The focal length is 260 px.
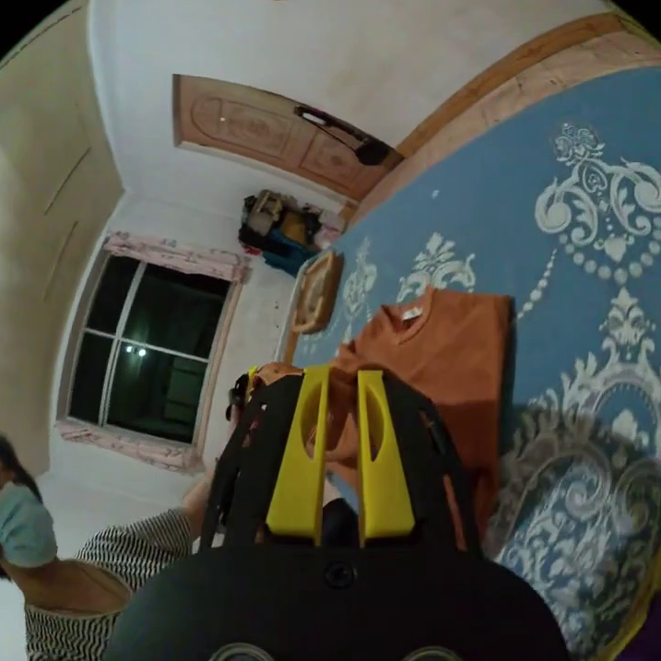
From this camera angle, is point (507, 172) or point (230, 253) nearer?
point (507, 172)

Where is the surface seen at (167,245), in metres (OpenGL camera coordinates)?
(-2.386, 1.333, -3.336)

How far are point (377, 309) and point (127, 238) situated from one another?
415.6cm

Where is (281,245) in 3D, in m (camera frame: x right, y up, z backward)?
(-0.675, 1.191, -3.513)

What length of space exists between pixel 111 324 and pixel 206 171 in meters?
2.621

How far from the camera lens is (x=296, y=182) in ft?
9.886

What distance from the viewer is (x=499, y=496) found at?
10.97 inches

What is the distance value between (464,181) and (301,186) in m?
2.973

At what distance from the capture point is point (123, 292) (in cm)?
332.7

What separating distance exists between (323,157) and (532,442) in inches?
125.66

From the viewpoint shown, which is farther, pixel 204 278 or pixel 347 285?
pixel 204 278

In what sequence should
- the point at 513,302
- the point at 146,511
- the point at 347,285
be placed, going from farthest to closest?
1. the point at 146,511
2. the point at 347,285
3. the point at 513,302

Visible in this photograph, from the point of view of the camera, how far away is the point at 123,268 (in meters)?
3.344

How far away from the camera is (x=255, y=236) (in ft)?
11.041

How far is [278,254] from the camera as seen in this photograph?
11.872ft

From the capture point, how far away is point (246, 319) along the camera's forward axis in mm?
3737

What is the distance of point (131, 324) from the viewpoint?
3.336 meters

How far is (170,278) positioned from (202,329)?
988mm

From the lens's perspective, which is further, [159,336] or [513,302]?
[159,336]

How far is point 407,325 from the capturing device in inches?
24.18

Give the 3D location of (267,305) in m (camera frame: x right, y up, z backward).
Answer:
(-0.951, 0.393, -3.885)

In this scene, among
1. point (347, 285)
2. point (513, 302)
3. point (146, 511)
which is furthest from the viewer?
point (146, 511)

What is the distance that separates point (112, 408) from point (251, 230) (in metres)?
3.368
